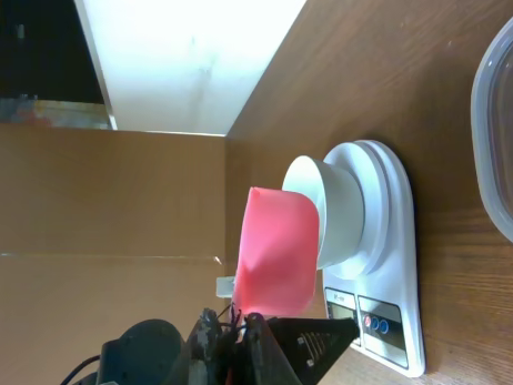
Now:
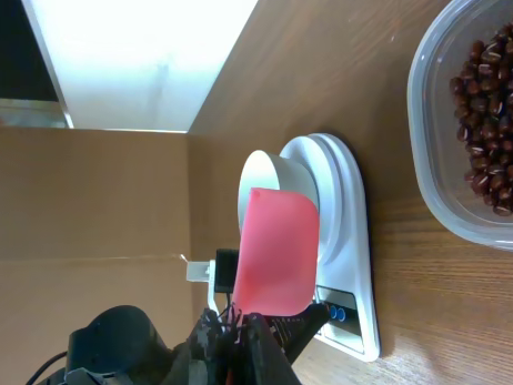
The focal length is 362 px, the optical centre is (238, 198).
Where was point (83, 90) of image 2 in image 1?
[128, 93]
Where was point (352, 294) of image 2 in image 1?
[397, 307]
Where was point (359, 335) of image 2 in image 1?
[403, 349]
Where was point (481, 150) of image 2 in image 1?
out of view
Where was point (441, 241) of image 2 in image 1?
[499, 256]
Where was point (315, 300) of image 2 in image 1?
[355, 310]
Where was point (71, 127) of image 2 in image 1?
[115, 128]
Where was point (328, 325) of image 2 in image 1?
[368, 337]
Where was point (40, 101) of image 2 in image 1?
[86, 103]
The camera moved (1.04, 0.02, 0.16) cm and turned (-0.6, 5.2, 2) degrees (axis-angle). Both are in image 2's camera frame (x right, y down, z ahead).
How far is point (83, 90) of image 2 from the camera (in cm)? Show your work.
Same point in image 1: (128, 93)
Lens distortion: small
With the camera's turn undone = (128, 93) rotated by (0.6, -5.2, -2) degrees = (87, 90)
Shift in x = 87 - 83 = 4 px, too small to triangulate
Depth by eye: about 90.4 cm
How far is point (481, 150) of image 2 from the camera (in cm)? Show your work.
Same point in image 1: out of view, so can't triangulate
Depth by eye: about 17.5 cm
